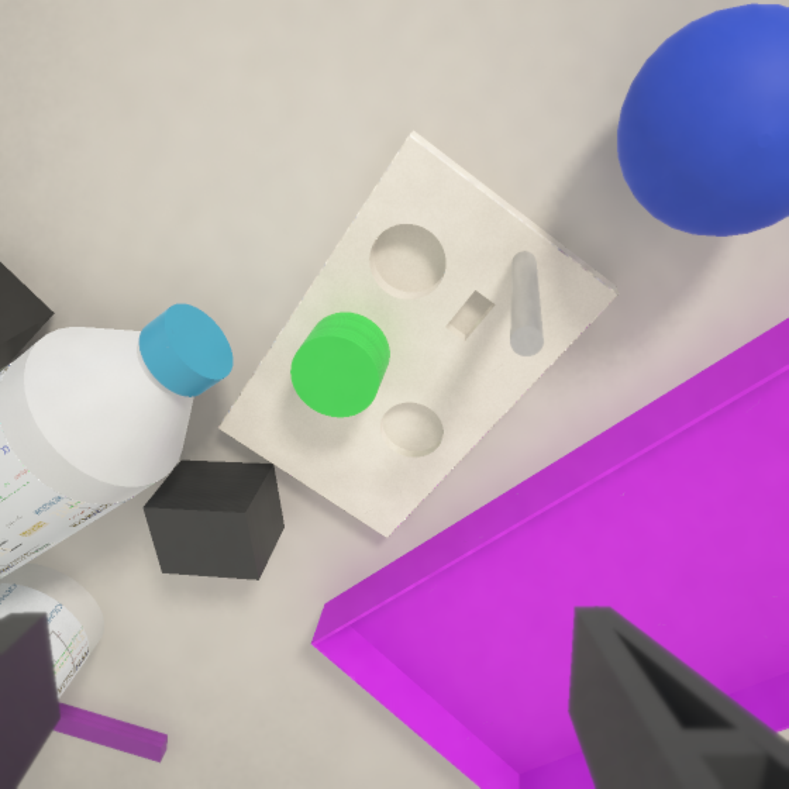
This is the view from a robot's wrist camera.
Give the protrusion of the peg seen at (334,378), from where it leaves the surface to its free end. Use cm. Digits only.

2

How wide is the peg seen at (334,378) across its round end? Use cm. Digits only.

3

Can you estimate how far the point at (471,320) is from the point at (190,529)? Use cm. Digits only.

14

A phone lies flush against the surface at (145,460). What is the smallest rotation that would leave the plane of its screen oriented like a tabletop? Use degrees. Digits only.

59

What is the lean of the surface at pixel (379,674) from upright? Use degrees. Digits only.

0

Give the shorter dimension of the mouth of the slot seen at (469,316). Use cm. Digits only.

1

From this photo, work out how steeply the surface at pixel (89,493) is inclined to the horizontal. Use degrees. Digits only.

34

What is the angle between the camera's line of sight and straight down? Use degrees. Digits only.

29

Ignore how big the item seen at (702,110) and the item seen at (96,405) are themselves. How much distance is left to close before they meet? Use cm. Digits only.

14

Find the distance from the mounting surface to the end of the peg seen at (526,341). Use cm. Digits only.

7

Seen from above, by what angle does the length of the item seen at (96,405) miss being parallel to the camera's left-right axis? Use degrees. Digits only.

36

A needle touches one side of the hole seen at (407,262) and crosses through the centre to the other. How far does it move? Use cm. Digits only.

3

